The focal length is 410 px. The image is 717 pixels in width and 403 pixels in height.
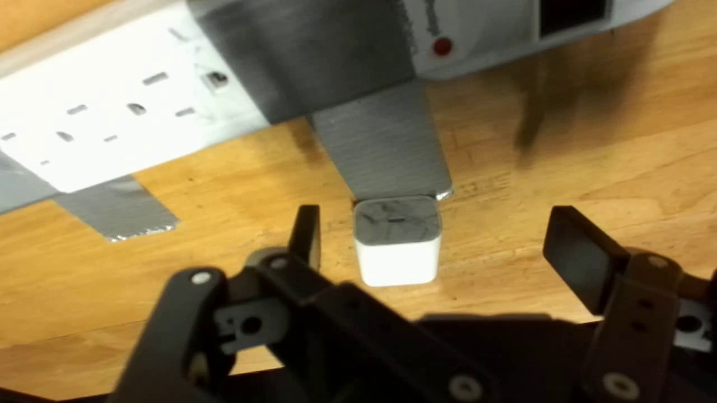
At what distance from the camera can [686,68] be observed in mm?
152

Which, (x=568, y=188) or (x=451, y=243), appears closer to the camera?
(x=568, y=188)

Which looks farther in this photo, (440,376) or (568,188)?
(568,188)

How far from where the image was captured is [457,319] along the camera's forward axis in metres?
0.093

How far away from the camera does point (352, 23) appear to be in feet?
0.346

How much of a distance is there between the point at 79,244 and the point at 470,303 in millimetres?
259

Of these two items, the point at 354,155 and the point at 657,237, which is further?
the point at 657,237

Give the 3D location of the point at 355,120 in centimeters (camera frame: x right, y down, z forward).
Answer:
(-0.2, -3.4, 16.6)

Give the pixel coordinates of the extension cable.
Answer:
[140,106]

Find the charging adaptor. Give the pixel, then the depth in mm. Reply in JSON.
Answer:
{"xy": [397, 245], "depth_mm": 190}

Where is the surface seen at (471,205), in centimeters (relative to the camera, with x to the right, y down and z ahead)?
(5.8, 0.1, 21.4)

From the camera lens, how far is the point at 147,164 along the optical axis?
0.142 meters

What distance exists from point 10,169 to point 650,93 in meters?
0.237

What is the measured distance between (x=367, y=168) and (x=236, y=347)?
10.4cm

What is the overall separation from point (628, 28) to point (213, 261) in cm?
23.1

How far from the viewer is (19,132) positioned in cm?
13.0

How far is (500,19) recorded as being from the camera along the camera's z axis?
0.105 meters

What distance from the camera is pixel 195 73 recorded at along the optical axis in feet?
0.380

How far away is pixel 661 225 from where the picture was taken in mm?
235
